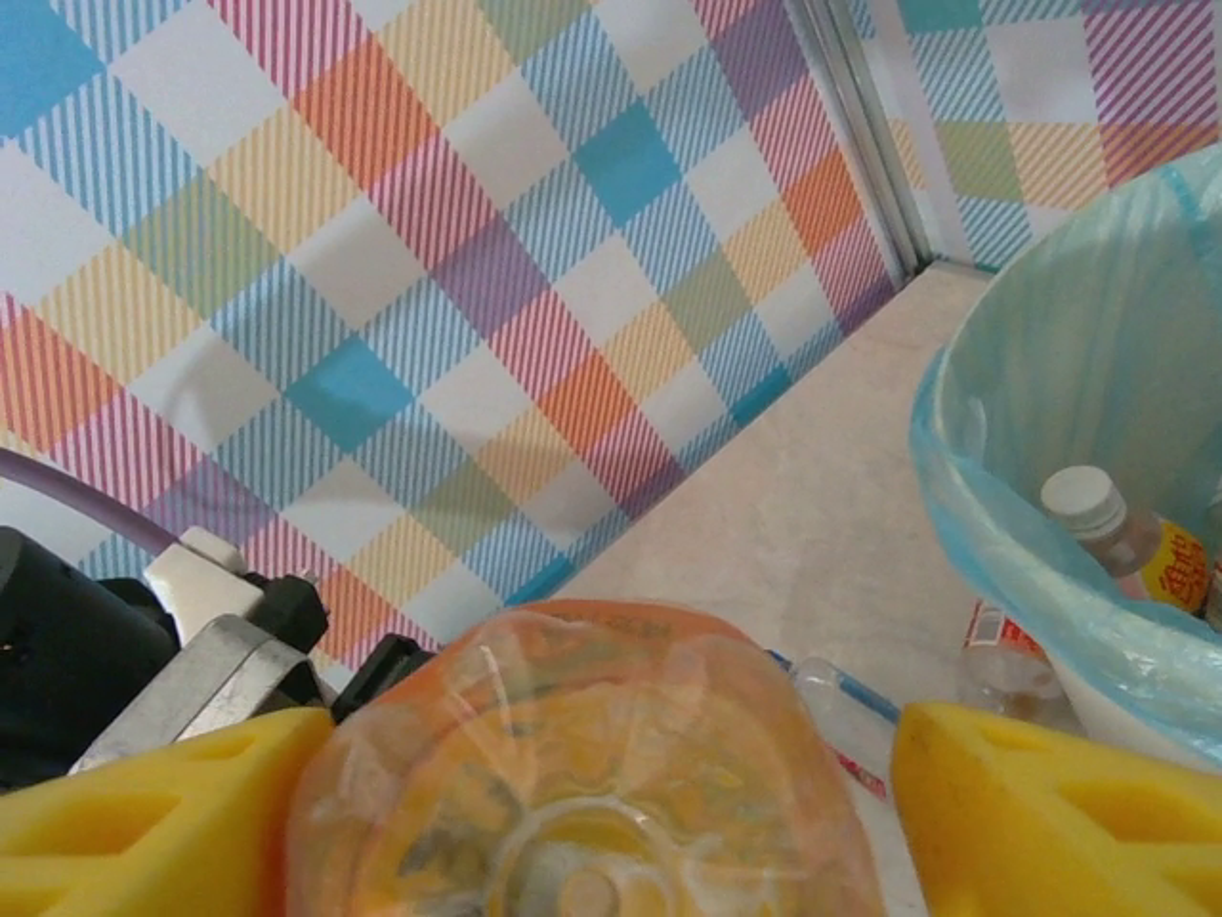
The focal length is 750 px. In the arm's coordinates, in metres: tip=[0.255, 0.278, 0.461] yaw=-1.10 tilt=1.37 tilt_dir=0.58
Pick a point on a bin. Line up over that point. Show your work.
Bin: pixel (1083, 362)
Spot straight below the gripper: (614, 744)
Gap right in the image ≈ 0.152 m
Gap up in the image ≈ 0.261 m
Image right, in the arm's axes = (cos(yaw), sin(yaw)) = (cos(-1.10), sin(-1.10)) = (0.454, -0.891)
Image up, in the arm's axes = (-sin(yaw), cos(yaw)) = (0.891, 0.454)
Move = gap right × image right + gap up × image up = 0.152 × (0.454, -0.891) + 0.261 × (0.891, 0.454) = (0.302, -0.017) m
Target = tip + move = (0.255, 0.278) + (0.302, -0.017) = (0.557, 0.261) m
Length of the move = √(0.302² + (-0.017)²) = 0.302 m
Lined up already (within 0.02 m)? 0.302 ≥ 0.02, so no
